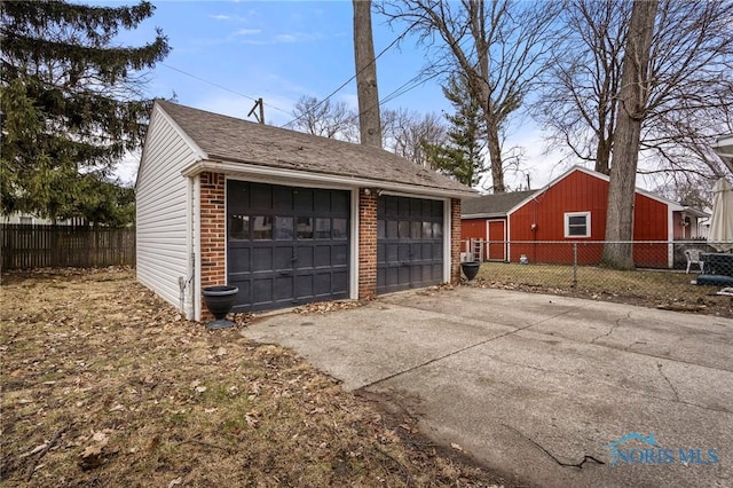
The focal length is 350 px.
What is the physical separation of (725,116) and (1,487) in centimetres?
1729

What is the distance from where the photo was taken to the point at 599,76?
55.5 ft

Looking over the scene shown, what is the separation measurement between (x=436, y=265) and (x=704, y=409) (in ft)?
22.0

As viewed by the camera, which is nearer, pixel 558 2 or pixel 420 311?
pixel 420 311

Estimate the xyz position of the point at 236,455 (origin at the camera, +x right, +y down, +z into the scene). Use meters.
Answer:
(-0.82, 1.33, 2.22)

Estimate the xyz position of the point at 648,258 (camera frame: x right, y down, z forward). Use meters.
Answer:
(11.55, 0.59, 14.46)

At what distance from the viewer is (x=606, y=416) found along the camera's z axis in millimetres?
2689

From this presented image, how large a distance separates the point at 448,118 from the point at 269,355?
26270 mm

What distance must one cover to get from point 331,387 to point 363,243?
4.43m

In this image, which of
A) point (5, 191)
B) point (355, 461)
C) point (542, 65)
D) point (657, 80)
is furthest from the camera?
point (542, 65)

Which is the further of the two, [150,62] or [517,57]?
[517,57]

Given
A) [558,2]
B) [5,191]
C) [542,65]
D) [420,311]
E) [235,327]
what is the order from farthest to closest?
[542,65], [558,2], [5,191], [420,311], [235,327]

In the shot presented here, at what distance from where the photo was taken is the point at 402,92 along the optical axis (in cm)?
1489

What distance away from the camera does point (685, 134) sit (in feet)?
42.5

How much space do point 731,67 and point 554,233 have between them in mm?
8133

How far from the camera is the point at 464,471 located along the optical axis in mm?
2082

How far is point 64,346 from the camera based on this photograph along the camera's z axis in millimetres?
4414

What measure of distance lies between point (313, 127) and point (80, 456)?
25.3 m

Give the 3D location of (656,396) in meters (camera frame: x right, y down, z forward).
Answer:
(2.47, 1.30, 3.01)

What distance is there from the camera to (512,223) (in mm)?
18500

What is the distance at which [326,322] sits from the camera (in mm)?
5625

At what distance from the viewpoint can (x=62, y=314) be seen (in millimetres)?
6066

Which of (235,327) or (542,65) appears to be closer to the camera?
(235,327)
